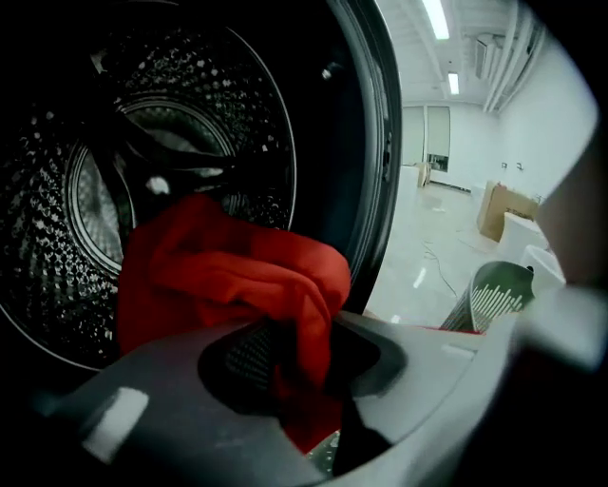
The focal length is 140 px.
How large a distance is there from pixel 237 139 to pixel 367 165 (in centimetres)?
40.8

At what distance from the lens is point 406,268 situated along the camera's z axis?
970mm

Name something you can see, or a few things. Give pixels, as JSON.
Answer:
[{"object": "red garment", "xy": [229, 275]}, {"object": "drum", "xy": [85, 161]}]

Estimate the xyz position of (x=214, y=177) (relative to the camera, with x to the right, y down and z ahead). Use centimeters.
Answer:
(-28.0, -20.7, 39.8)

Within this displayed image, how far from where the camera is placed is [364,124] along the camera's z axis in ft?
0.276

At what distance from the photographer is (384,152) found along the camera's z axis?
113 millimetres

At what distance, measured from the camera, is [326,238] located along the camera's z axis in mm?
145

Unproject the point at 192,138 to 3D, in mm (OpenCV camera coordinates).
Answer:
(-317, -302, 303)

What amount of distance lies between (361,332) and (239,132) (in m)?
0.471

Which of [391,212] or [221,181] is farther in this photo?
[221,181]

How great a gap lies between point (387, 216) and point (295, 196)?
11.8cm

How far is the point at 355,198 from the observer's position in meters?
0.115

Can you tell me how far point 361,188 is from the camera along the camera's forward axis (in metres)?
0.110

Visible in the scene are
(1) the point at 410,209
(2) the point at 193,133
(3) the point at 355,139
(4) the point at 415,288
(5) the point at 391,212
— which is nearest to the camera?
(3) the point at 355,139

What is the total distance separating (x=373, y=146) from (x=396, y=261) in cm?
123.2

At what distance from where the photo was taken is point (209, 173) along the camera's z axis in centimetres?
38.3

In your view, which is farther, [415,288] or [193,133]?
[415,288]

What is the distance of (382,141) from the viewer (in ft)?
0.331
